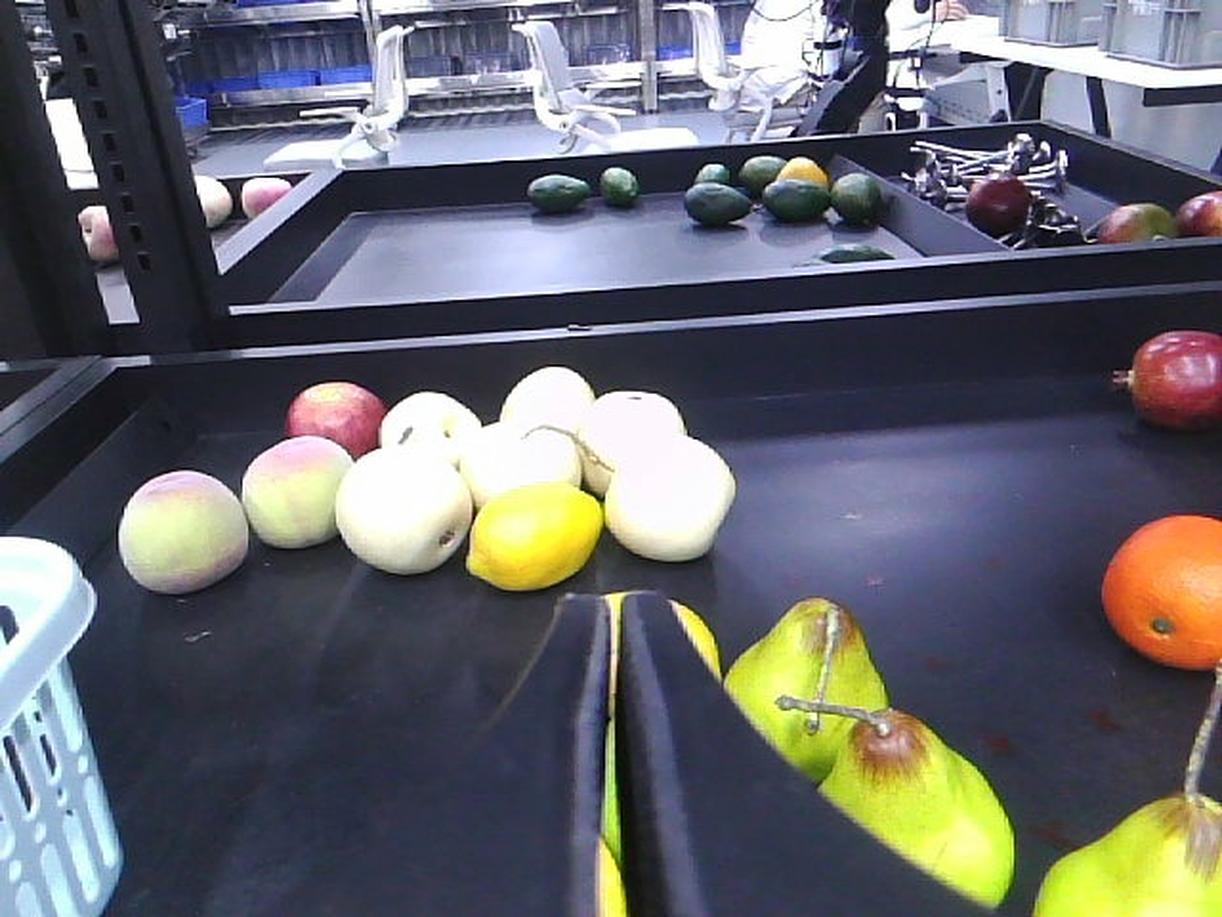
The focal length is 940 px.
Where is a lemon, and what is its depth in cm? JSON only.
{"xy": [537, 533], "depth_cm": 57.8}
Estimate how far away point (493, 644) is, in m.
0.558
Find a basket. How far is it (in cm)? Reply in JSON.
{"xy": [62, 854], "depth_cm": 37.0}
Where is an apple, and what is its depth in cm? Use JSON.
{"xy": [184, 535], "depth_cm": 60.3}
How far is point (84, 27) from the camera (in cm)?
73.4
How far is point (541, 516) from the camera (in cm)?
58.3
